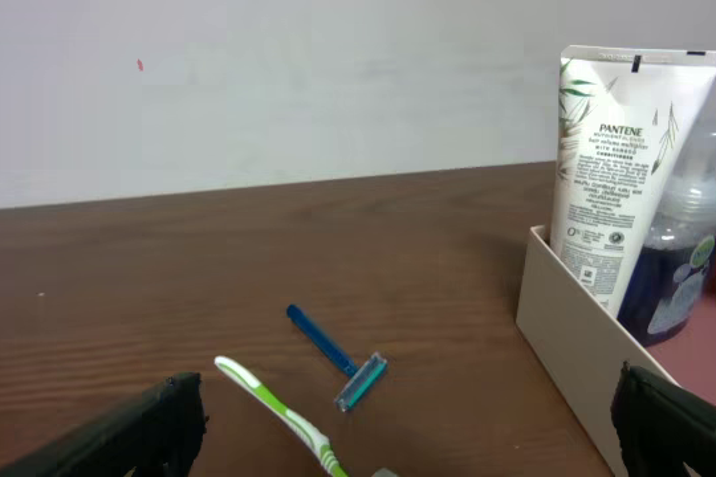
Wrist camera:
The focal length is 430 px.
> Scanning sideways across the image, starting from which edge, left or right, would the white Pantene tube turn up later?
left
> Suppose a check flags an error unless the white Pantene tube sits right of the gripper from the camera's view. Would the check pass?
yes
